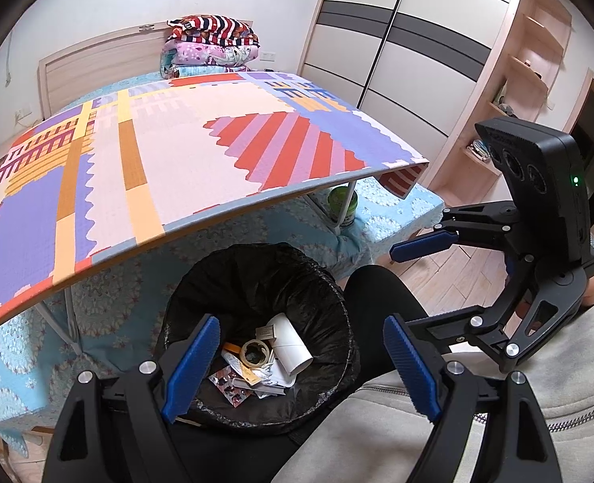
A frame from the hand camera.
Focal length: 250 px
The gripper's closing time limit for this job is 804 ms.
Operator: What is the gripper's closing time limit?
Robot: The gripper's closing time limit is 804 ms.
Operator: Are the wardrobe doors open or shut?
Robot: Shut.
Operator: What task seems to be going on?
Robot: Rubbish seems to be getting cleared from the table into the bin.
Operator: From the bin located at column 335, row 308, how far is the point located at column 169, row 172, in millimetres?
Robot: 267
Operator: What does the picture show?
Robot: A bedroom with a colourful table beside a bed, a black-lined bin holding some rubbish below it, and black grippers with blue pads in the foreground.
